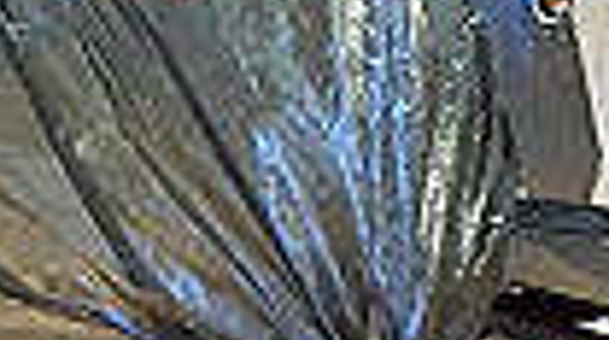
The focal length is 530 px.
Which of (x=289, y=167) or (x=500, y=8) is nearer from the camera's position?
(x=289, y=167)

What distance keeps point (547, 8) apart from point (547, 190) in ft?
0.70

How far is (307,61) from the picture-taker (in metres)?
0.13

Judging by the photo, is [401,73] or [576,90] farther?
[576,90]

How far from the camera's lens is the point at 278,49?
134 mm

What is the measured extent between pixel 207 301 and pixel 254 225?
0.071ft

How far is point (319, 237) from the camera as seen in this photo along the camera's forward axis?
0.407 ft

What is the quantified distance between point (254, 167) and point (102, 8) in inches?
2.88

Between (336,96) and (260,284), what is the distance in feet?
0.16

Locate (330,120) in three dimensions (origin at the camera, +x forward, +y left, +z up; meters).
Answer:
(0.130, -0.006, 0.012)

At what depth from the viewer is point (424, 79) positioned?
0.14 meters

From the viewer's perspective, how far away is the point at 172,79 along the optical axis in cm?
14.0

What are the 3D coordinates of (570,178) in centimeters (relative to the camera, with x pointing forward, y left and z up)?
(68.1, -31.5, -0.9)

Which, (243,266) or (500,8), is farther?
(500,8)

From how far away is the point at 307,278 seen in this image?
0.12 meters

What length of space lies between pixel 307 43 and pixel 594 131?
2.182 feet

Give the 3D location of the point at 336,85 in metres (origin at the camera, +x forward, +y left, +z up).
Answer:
(0.133, -0.008, 0.021)

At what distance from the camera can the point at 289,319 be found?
12.3cm

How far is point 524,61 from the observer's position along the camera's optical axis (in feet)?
2.12

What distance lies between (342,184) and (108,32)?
8.3cm

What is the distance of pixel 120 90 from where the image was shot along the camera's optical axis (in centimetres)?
14.5
